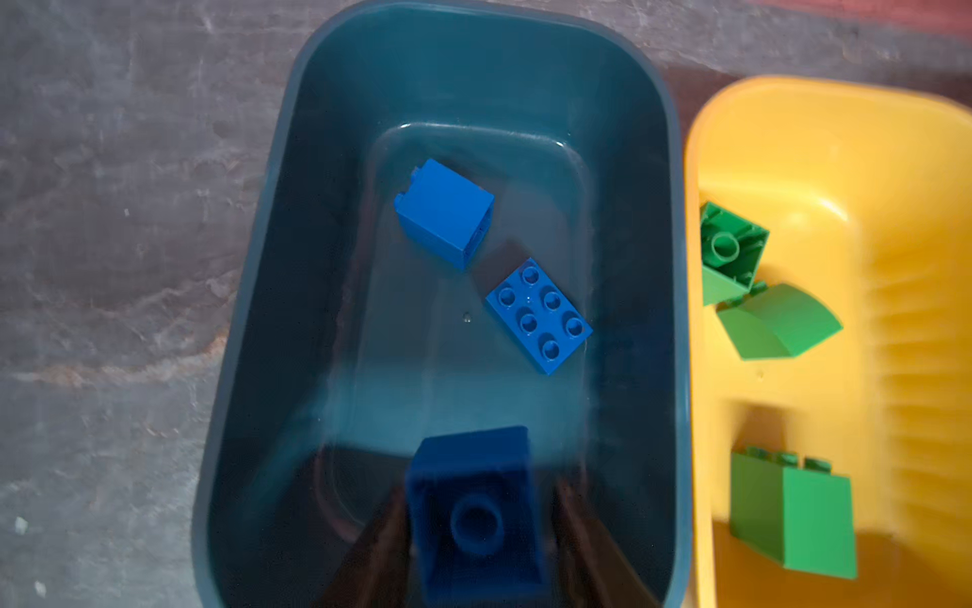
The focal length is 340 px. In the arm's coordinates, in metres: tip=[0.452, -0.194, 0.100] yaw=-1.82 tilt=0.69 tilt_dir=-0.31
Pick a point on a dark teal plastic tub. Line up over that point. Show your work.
Dark teal plastic tub: at (372, 357)
Going straight down, the gripper lands at: (470, 446)
Gap right in the picture ≈ -0.052 m
Gap up in the picture ≈ 0.041 m
Picture right, in the arm's axes = (cos(yaw), sin(yaw)) = (cos(-1.82), sin(-1.82)) = (-0.247, -0.969)
Picture up, in the arm's axes = (-sin(yaw), cos(yaw)) = (0.969, -0.247)
Move = gap right * picture right + gap up * picture up = -0.052 * (-0.247, -0.969) + 0.041 * (0.969, -0.247) = (0.053, 0.040) m
New position = tip + move = (0.452, -0.194) + (0.053, 0.040) = (0.505, -0.154) m
Length of the move = sqrt(0.053^2 + 0.040^2) = 0.066 m
Lined up already (within 0.02 m)? 0.066 >= 0.02, so no
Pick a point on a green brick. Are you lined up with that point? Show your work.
Green brick: at (791, 507)
Going straight down, the gripper lands at: (470, 446)
Gap right in the picture ≈ 0.141 m
Gap up in the picture ≈ -0.021 m
Picture right, in the arm's axes = (cos(yaw), sin(yaw)) = (cos(-1.82), sin(-1.82)) = (-0.247, -0.969)
Picture up, in the arm's axes = (-sin(yaw), cos(yaw)) = (0.969, -0.247)
Move = gap right * picture right + gap up * picture up = 0.141 * (-0.247, -0.969) + (-0.021) * (0.969, -0.247) = (-0.055, -0.131) m
New position = tip + move = (0.452, -0.194) + (-0.055, -0.131) = (0.397, -0.325) m
Length of the move = sqrt((-0.055)^2 + (-0.131)^2) = 0.142 m
Lined up (within 0.02 m)? 0.142 >= 0.02, so no
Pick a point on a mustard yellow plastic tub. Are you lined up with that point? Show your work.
Mustard yellow plastic tub: at (838, 163)
Going straight down, the gripper lands at: (470, 446)
Gap right in the picture ≈ 0.202 m
Gap up in the picture ≈ 0.139 m
Picture right, in the arm's axes = (cos(yaw), sin(yaw)) = (cos(-1.82), sin(-1.82)) = (-0.247, -0.969)
Picture up, in the arm's axes = (-sin(yaw), cos(yaw)) = (0.969, -0.247)
Move = gap right * picture right + gap up * picture up = 0.202 * (-0.247, -0.969) + 0.139 * (0.969, -0.247) = (0.085, -0.230) m
New position = tip + move = (0.452, -0.194) + (0.085, -0.230) = (0.537, -0.424) m
Length of the move = sqrt(0.085^2 + (-0.230)^2) = 0.245 m
Lined up (within 0.02 m)? 0.245 >= 0.02, so no
